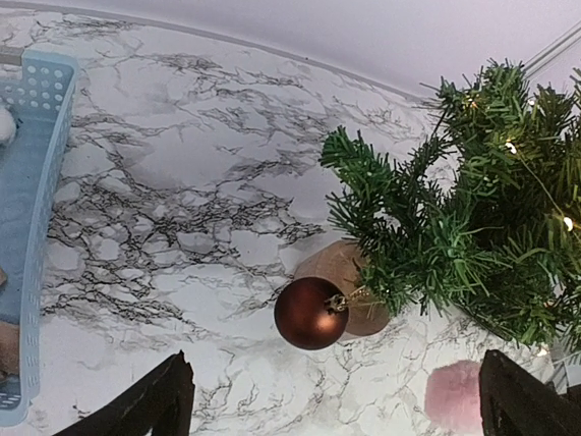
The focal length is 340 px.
In image coordinates, the brown bauble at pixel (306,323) lies on the following side of the gripper: left.
Direction to move the gripper sideways, toward the light blue basket at pixel (51,119): left.
